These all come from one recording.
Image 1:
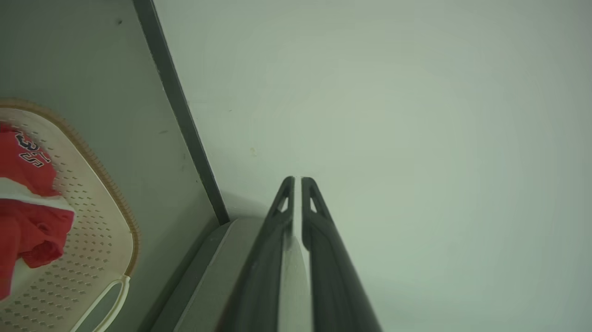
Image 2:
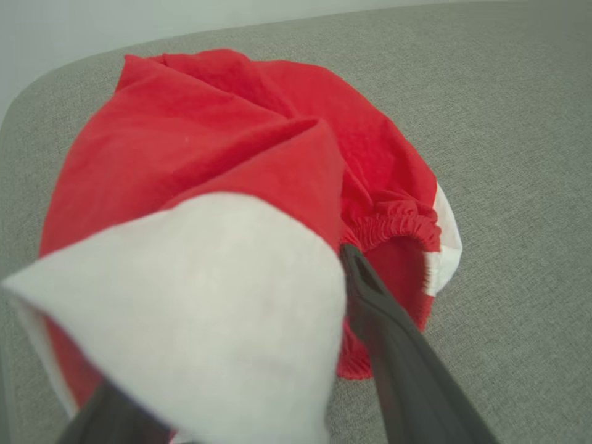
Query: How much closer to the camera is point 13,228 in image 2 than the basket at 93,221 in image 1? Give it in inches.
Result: 7.5 inches.
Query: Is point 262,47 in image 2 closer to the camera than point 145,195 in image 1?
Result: Yes.
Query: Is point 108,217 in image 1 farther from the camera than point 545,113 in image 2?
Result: Yes.
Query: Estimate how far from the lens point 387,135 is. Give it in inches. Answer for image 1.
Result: 22.5 inches.
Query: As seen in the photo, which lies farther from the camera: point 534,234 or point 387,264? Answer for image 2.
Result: Point 534,234.
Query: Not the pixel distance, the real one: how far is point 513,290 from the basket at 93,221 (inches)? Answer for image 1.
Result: 49.7 inches.
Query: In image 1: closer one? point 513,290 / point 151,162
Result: Point 151,162.
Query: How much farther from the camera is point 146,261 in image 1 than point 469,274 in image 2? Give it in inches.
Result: 15.1 inches.
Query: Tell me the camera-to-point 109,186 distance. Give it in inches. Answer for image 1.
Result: 12.6 inches.
